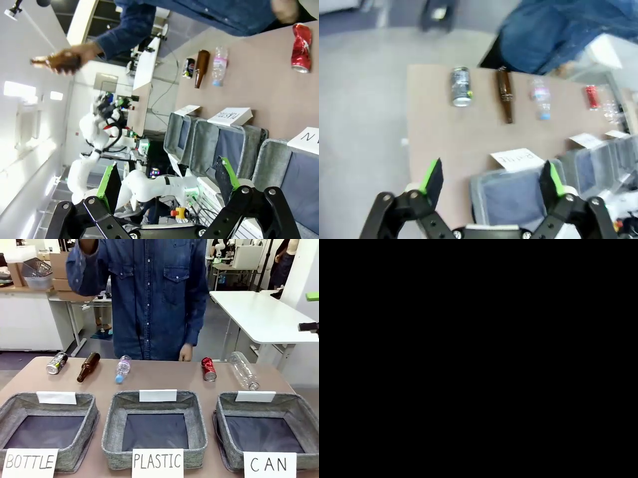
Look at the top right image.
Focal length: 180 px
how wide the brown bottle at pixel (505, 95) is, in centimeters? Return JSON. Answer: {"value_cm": 4.0}
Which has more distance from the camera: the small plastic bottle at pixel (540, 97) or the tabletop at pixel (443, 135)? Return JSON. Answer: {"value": "small plastic bottle"}
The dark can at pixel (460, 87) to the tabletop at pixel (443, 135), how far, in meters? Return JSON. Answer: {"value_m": 0.144}
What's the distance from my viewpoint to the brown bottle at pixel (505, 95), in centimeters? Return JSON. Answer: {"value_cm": 56.6}
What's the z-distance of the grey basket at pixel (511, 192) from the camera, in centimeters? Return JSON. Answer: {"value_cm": 51.3}
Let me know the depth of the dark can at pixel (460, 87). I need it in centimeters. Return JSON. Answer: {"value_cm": 50.9}
